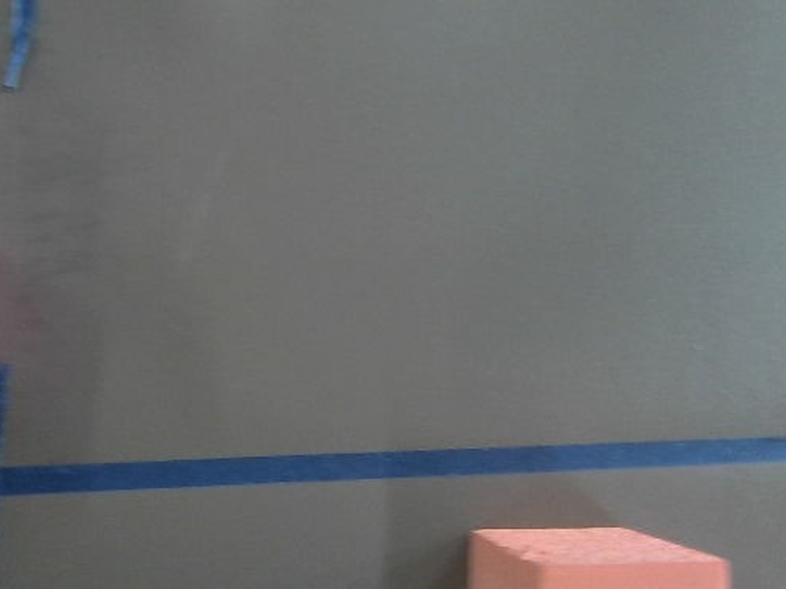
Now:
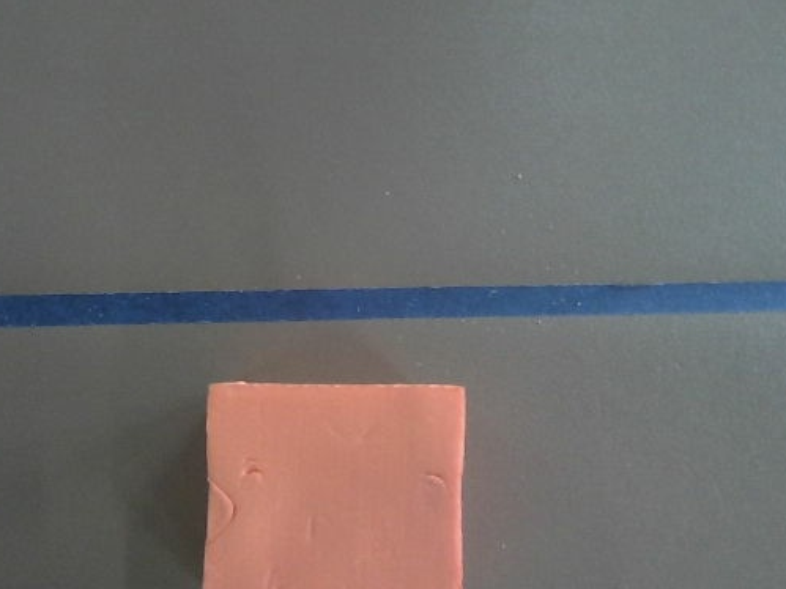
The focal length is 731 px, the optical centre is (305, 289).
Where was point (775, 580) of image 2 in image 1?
out of view
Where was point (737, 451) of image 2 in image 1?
out of view
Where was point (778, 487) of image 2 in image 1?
out of view
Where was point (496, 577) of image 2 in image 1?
out of view
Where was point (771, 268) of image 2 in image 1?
out of view
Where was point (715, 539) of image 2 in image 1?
out of view
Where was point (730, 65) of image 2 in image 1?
out of view
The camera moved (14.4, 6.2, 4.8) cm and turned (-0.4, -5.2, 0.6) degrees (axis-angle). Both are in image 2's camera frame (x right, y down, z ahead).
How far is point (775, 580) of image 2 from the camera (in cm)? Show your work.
Same point in image 1: out of view, so can't triangulate
Depth by eye ≈ 21.5 cm
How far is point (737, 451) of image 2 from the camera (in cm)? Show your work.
Same point in image 1: out of view, so can't triangulate
Depth by eye ≈ 22.1 cm
